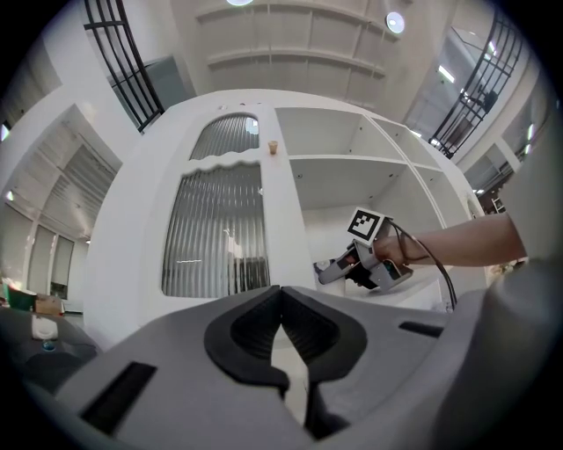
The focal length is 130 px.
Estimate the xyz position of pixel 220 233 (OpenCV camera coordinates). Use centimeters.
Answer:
(-9.9, 1.7, 20.3)

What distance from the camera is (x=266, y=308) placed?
8.3 centimetres

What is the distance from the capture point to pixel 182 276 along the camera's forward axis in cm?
17.2

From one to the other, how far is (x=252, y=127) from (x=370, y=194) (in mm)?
480

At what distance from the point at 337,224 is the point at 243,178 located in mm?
389

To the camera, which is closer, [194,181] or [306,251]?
[306,251]

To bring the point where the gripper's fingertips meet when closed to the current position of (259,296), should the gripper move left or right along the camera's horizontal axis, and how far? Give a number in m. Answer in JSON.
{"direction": "left", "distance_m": 0.023}

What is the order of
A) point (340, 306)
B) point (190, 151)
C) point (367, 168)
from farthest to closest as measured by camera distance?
point (367, 168) > point (190, 151) > point (340, 306)

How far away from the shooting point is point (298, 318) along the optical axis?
0.269 feet

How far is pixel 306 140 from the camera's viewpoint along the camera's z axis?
21.90 inches

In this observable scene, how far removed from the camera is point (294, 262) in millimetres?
178

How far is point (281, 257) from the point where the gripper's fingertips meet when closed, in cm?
7.1

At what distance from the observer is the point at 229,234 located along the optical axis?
0.202 meters

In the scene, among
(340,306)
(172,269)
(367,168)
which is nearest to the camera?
(340,306)

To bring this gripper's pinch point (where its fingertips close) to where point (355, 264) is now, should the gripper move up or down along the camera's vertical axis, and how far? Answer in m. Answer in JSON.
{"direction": "down", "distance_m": 0.028}

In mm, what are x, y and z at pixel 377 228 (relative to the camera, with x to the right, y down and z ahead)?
(175, 10, 211)

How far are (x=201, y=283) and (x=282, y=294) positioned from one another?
144mm

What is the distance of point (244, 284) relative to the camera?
0.558ft

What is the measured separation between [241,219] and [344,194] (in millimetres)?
378

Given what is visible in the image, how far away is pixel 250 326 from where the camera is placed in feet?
0.217

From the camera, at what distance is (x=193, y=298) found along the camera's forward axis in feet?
0.511

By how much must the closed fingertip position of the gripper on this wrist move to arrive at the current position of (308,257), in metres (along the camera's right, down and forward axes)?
(0.030, -0.005, 0.071)

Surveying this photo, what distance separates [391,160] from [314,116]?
35.3cm

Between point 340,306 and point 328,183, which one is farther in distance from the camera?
point 328,183

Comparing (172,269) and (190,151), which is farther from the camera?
(190,151)

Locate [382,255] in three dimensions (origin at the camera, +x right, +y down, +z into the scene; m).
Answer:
(0.183, 0.060, 0.204)

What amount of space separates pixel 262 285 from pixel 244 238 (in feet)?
0.244
